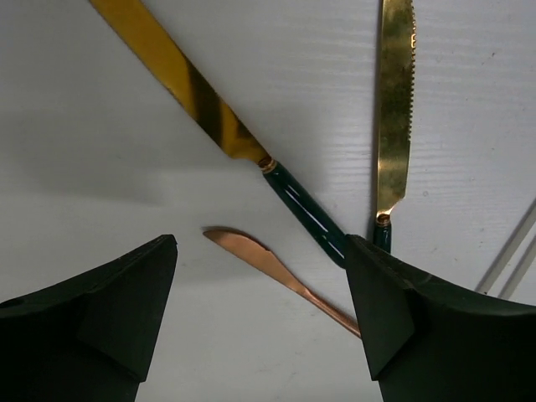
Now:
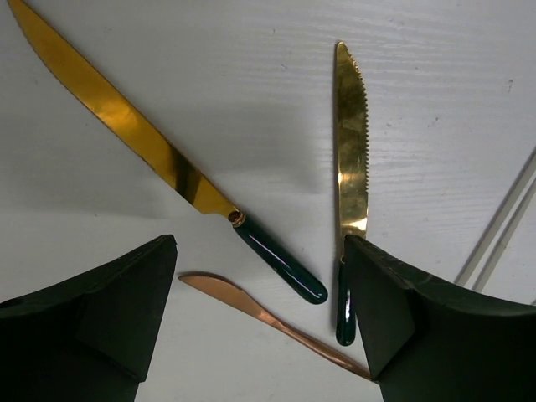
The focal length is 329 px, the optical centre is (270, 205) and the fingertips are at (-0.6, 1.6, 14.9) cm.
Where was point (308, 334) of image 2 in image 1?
[337, 306]
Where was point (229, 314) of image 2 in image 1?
[255, 277]
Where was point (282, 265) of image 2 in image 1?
[315, 221]
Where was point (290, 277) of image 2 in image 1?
[322, 238]
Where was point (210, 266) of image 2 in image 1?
[237, 221]
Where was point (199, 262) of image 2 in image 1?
[225, 216]
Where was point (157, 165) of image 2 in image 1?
[183, 97]
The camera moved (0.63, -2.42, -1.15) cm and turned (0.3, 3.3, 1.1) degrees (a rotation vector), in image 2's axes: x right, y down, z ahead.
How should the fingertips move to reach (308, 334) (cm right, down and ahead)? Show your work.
Same point in image 1: (337, 306)
Lens distortion: small
Corrected for the turn = (337, 306) rotated by (-0.3, -3.3, -1.1) degrees = (319, 306)
Disparity in y = 306 - 334 = -28 px
Pixels from centre = 306 - 205 = 101 px
Depth = (focal length * move down - pixels from centre * move ahead) / disparity = (329 * (-2.42) - 101 * (-1.15)) / (-28) = (-796.18 - (-116.15)) / (-28) = -680.03 / (-28) = 24.3 cm
Right of the camera = (x - centre x) * depth / focal length = (308 - 270) * 24.3 / 329 = 2.8 cm
Down from the camera = (y - centre y) * depth / focal length = (334 - 205) * 24.3 / 329 = 9.5 cm
Offset = (right, down, depth) - fingertips = (2.8, 9.5, 24.3) - (-0.6, 1.6, 14.9) = (3.4, 7.9, 9.4) cm
Is that point where the fingertips would close? no
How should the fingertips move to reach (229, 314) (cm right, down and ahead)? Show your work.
Same point in image 1: (255, 277)
Lens distortion: small
Corrected for the turn = (255, 277) rotated by (-0.3, -3.3, -1.1) degrees = (237, 280)
Disparity in y = 280 - 314 = -34 px
Pixels from centre = 280 - 205 = 75 px
Depth = (focal length * move down - pixels from centre * move ahead) / disparity = (329 * (-2.42) - 75 * (-1.15)) / (-34) = (-796.18 - (-86.25)) / (-34) = -709.93 / (-34) = 20.9 cm
Right of the camera = (x - centre x) * depth / focal length = (229 - 270) * 20.9 / 329 = -2.6 cm
Down from the camera = (y - centre y) * depth / focal length = (314 - 205) * 20.9 / 329 = 6.9 cm
Offset = (right, down, depth) - fingertips = (-2.6, 6.9, 20.9) - (-0.6, 1.6, 14.9) = (-2.0, 5.3, 6.0) cm
Is that point where the fingertips would close? no
